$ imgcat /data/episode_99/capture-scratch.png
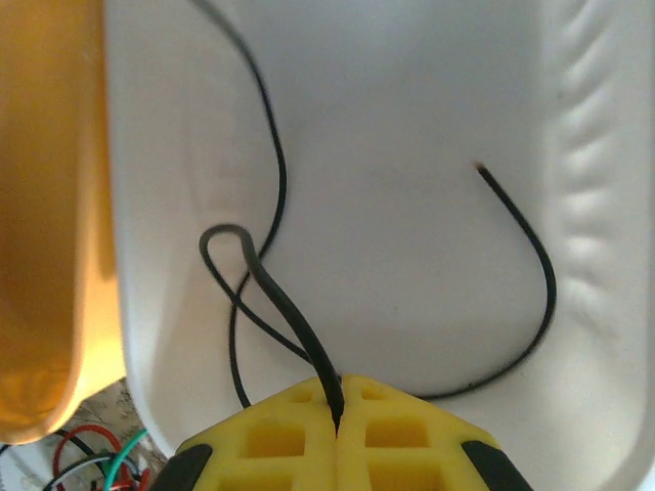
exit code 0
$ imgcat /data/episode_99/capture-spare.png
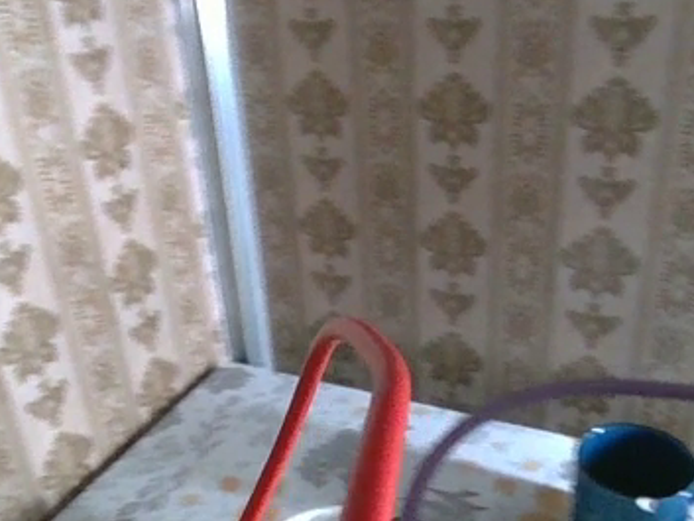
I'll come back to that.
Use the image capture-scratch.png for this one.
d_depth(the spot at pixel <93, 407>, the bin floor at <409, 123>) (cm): 7.0
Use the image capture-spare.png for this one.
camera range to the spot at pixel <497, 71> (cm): 68.9
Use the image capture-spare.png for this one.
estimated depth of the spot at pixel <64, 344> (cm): 67.9
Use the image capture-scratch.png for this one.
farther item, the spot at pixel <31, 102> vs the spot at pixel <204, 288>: spot at pixel <31, 102>
